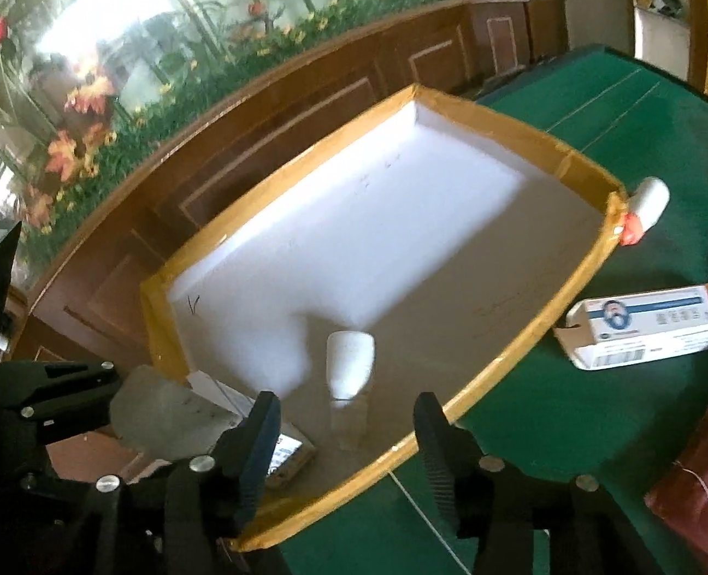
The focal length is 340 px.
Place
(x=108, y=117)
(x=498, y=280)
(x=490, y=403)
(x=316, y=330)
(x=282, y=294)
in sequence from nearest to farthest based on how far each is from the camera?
(x=490, y=403) → (x=498, y=280) → (x=316, y=330) → (x=282, y=294) → (x=108, y=117)

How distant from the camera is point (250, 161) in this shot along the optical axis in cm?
87.5

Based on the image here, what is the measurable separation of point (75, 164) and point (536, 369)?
1.004 metres

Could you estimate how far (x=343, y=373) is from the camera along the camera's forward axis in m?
0.170

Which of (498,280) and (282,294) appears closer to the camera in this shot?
(498,280)

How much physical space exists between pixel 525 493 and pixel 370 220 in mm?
225

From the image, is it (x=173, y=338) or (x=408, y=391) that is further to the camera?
(x=173, y=338)

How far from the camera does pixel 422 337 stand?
7.74 inches

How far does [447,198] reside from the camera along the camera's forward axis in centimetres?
25.1

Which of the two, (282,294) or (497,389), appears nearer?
(497,389)

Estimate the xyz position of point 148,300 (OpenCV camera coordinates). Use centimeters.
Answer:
(-16.7, 0.8, 23.8)

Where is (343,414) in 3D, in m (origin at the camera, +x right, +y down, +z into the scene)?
(-0.005, 0.066, 0.168)

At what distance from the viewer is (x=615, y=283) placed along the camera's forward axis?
0.178 metres

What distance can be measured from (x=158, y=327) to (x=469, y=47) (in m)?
1.388

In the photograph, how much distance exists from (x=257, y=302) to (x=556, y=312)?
201 millimetres

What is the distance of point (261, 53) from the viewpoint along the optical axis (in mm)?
740

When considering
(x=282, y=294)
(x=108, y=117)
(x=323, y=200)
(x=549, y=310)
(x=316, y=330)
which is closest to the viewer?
(x=549, y=310)

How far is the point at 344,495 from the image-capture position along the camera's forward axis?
133 mm

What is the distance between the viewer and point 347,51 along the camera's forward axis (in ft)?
2.674

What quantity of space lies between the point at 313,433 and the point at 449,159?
0.243 meters

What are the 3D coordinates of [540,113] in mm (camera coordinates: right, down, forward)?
(207, -197, 299)

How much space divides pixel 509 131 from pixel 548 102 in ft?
0.541

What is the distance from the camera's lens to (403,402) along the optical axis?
0.177 m
